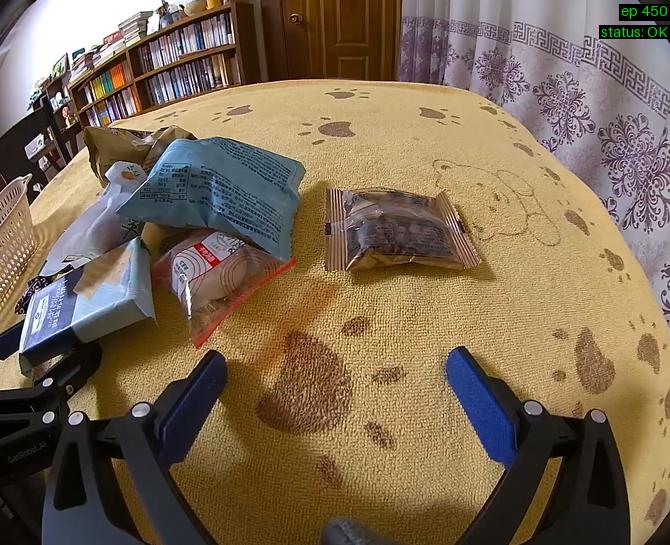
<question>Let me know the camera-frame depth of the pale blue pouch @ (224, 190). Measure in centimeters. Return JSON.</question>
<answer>{"estimate_cm": 12.0}</answer>
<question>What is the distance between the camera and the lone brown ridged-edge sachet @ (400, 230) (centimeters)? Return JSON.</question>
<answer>{"estimate_cm": 13.5}</answer>
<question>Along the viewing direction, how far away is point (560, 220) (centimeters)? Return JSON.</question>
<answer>{"estimate_cm": 16.7}</answer>
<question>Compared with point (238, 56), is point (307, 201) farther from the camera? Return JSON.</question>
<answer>{"estimate": false}</answer>
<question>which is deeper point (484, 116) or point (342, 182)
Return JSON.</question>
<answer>{"estimate": "point (484, 116)"}</answer>
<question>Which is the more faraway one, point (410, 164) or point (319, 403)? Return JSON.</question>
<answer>{"estimate": "point (410, 164)"}</answer>
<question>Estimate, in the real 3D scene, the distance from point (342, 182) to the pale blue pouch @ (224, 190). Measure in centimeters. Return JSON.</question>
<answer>{"estimate_cm": 9.4}</answer>
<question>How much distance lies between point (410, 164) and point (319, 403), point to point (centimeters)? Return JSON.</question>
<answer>{"estimate_cm": 18.9}</answer>
